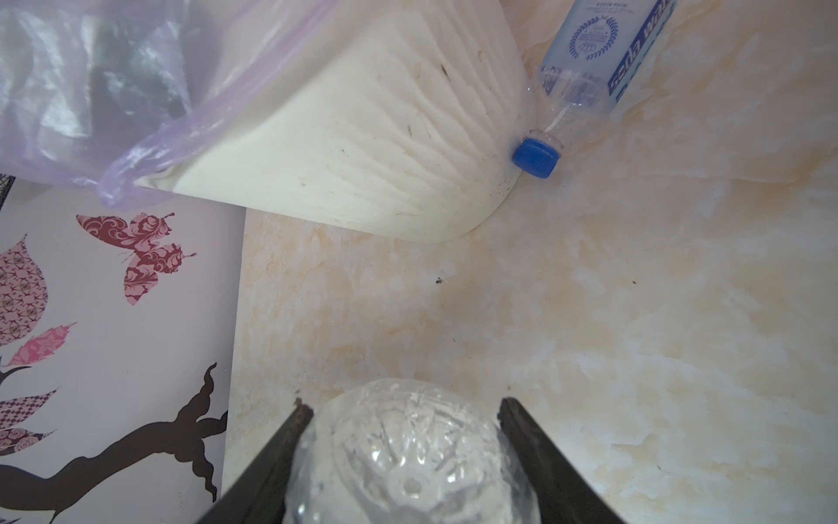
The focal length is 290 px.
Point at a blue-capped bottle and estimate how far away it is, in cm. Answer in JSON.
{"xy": [606, 35], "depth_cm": 19.8}
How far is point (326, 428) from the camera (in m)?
0.088
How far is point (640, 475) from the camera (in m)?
0.195
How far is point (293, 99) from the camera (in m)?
0.120
